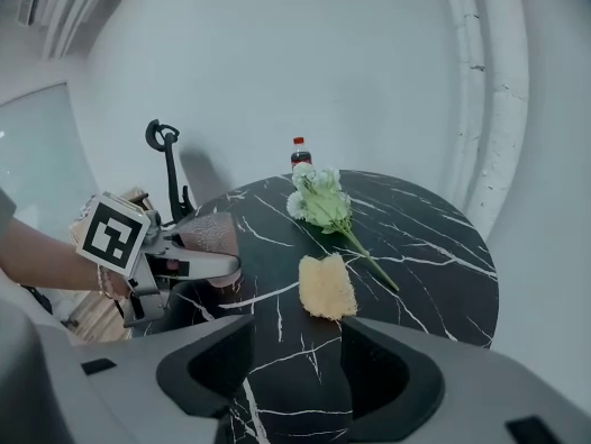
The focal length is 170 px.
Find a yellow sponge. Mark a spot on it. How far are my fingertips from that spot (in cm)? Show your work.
Where the fingertips would meet: at (283, 314), depth ≈ 10.7 cm
Yellow sponge: at (326, 288), depth ≈ 19.9 cm
Forward = object depth − fingertip depth = 19.9 − 10.7 = 9.2 cm
Right of the fingertips ≈ 4.6 cm
Down from the fingertips ≈ 1.2 cm
Straight-line distance = √(forward² + right² + down²) = √(9.2² + 4.6² + 1.2²) = 10.4 cm
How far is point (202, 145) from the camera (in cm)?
97.5
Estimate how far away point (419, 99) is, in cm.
52.2
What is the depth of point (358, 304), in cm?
20.0
